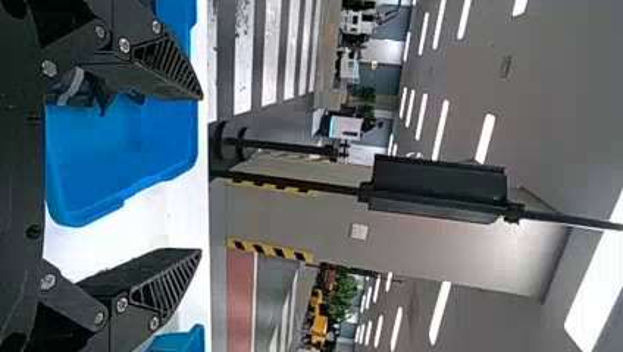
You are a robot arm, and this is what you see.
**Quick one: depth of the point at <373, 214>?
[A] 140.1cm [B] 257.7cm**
B

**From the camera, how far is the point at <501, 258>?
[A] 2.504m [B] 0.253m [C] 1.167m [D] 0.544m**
A

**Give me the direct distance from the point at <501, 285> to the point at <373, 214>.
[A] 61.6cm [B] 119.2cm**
B

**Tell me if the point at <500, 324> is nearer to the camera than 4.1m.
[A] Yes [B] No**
A

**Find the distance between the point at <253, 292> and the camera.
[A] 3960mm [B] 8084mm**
A

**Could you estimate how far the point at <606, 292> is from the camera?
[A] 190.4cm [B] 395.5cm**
A

